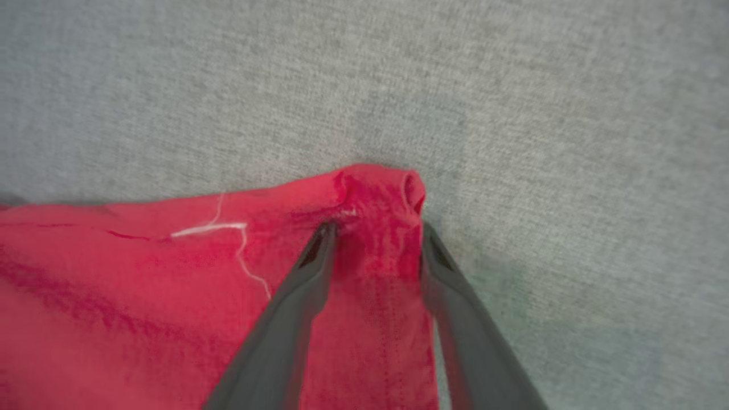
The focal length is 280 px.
Distance of point (189, 58) from the lens?

Maybe 4.4 inches.

camera to point (308, 58) distance pls

I'd estimate 4.1 inches.

How much distance separates the camera from point (373, 76)?

4.0 inches, roughly.

Straight-line distance, point (428, 72) to point (373, 76)?

~0.8 inches

I need to know: is point (428, 72) nearer the camera than point (133, 91) is?

yes

distance camera point (461, 107)

Roughly 3.8 inches.

What is the direct line distance between point (189, 58) and point (373, 128)?

Close to 3.2 inches.

